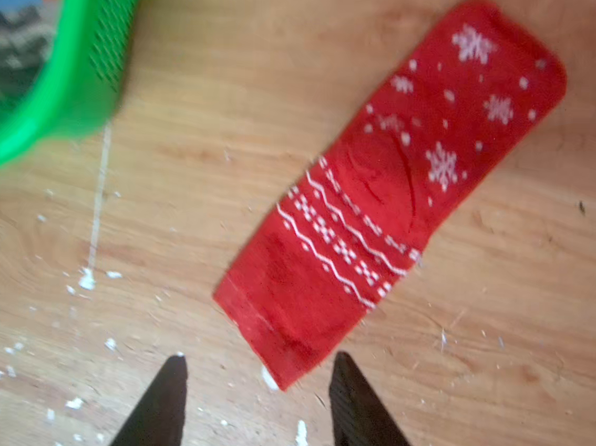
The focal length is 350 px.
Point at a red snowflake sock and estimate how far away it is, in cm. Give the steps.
Position in the image: (387, 192)
Endpoints: (248, 343), (526, 30)
Size in the image = sqrt((526 - 248)**2 + (343 - 30)**2) = 419 px
Physical size ~ 24.6 cm
Distance = focal length * physical size / size in the image = 350 * 24.6 / 419 = 20.5 cm
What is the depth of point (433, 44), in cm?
21.9
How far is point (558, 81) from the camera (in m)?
0.207
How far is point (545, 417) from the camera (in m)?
0.194
